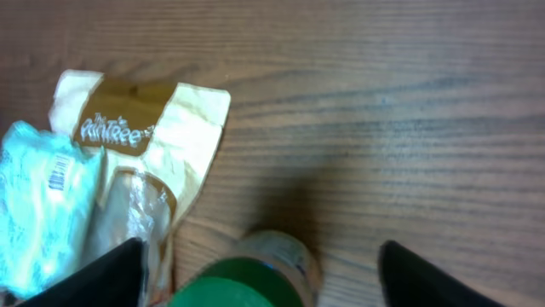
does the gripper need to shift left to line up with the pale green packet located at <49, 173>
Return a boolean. True
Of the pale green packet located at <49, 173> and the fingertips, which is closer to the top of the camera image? The pale green packet located at <49, 173>
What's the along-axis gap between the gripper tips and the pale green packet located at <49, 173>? About 0.094 metres
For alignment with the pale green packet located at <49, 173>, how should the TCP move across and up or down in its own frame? Left by 0.153 metres / down by 0.021 metres
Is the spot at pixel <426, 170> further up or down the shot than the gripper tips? Up
